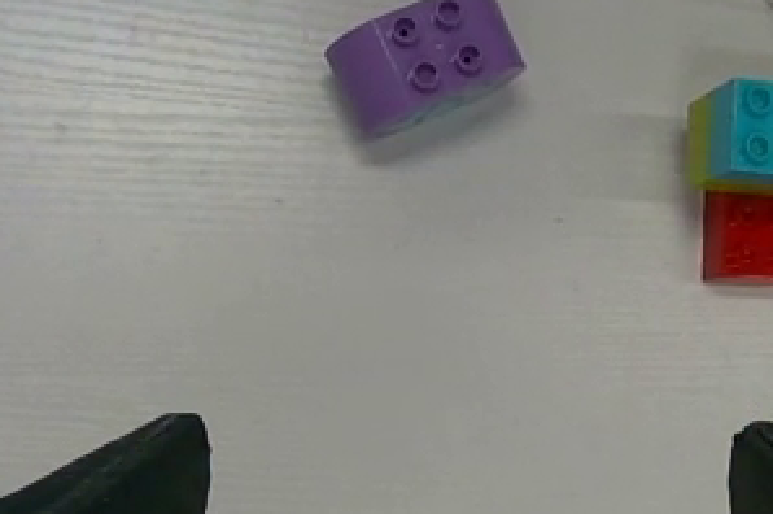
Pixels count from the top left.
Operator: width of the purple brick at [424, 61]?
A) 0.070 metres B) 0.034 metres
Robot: B
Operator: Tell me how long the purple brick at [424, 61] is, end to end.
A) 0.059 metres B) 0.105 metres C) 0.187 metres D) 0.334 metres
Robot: A
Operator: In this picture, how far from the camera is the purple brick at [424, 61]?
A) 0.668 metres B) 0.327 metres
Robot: B
